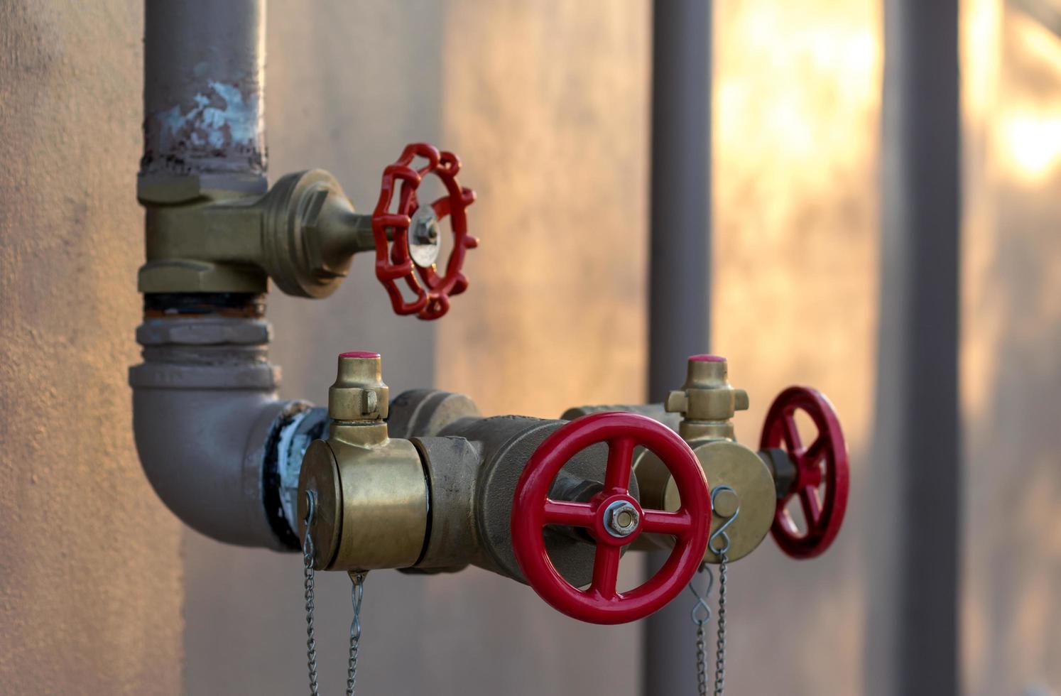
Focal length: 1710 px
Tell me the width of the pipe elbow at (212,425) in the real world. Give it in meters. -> 0.108 meters
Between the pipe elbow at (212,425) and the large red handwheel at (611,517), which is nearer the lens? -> the large red handwheel
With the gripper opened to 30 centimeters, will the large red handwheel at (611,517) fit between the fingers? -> yes
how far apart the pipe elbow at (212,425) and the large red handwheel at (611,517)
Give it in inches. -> 12.3 inches
